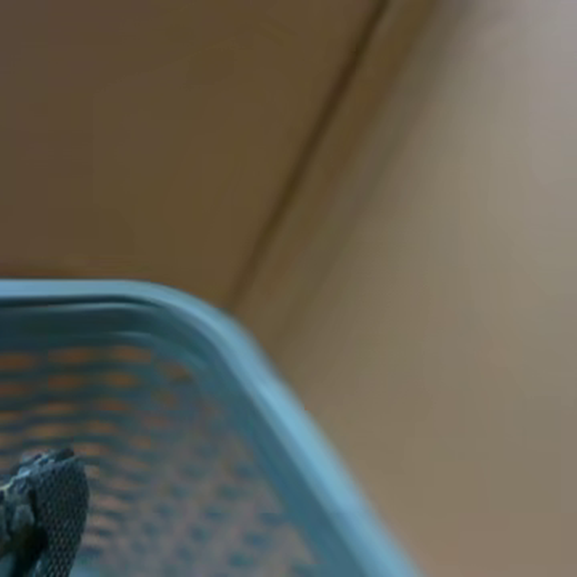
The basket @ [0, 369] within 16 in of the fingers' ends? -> Yes
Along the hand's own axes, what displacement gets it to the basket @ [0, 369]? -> Left 8.1 in, down 3.9 in and forward 6.9 in
